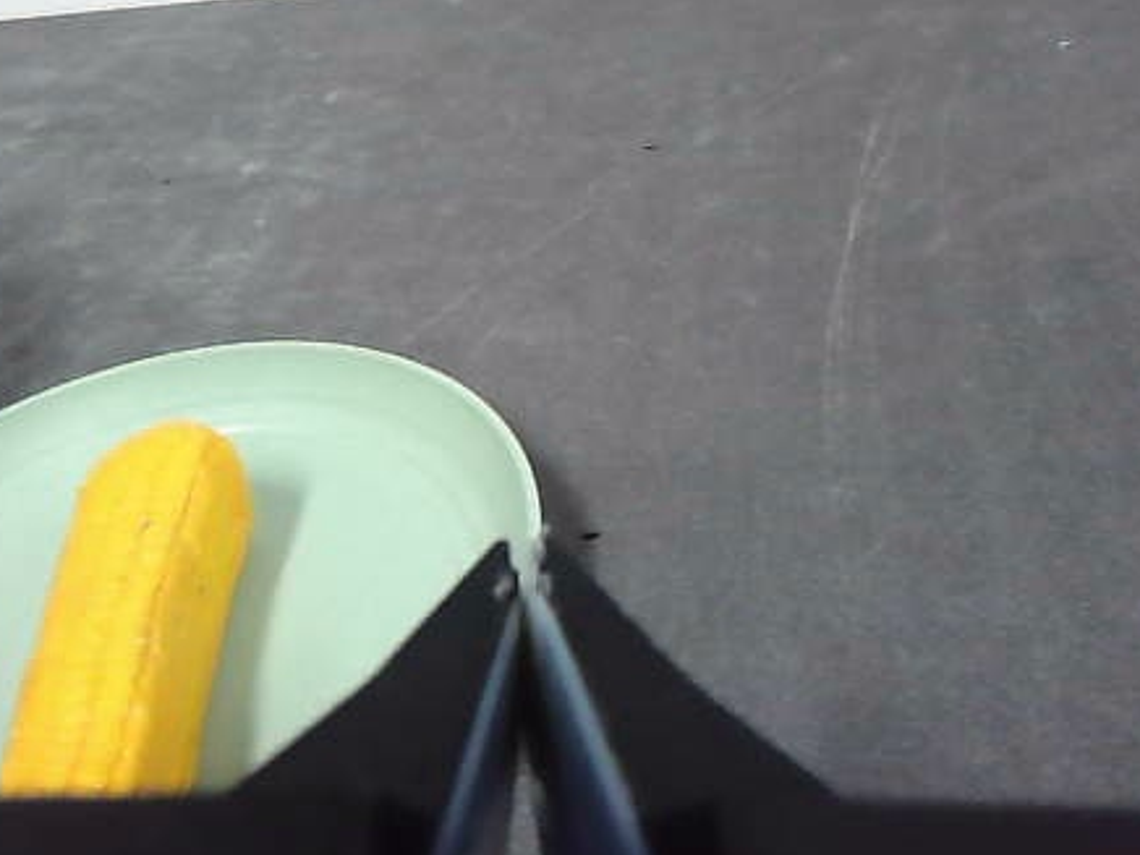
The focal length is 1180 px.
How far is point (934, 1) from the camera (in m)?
0.603
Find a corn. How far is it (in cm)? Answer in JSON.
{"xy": [113, 704], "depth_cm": 23.6}
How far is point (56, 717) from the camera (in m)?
0.235
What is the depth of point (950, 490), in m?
0.307
